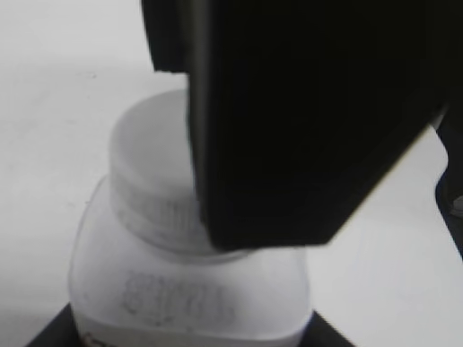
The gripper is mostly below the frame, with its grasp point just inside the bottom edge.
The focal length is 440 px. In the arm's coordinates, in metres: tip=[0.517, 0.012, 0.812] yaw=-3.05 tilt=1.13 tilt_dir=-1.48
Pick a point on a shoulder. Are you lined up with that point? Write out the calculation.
Shoulder: pixel (178, 300)
Where the gripper would land if lowered vertically: (185, 330)
Error right in the picture ≈ -0.002 m
Error up in the picture ≈ -0.012 m (measured parallel to the ground, though from here the point appears above the landing spot)
Picture right, in the arm's axes = (cos(yaw), sin(yaw)) = (cos(-3.05), sin(-3.05)) = (-0.996, -0.091)
Picture up, in the arm's axes = (-sin(yaw), cos(yaw)) = (0.091, -0.996)
Move = error right × picture right + error up × picture up = -0.002 × (-0.996, -0.091) + (-0.012) × (0.091, -0.996) = (0.001, 0.012) m
Goal = tip + move = (0.517, 0.012) + (0.001, 0.012) = (0.518, 0.024) m
Distance to move = √(0.001² + 0.012²) = 0.012 m
Lined up (within 0.02 m)? 0.012 < 0.02, so yes
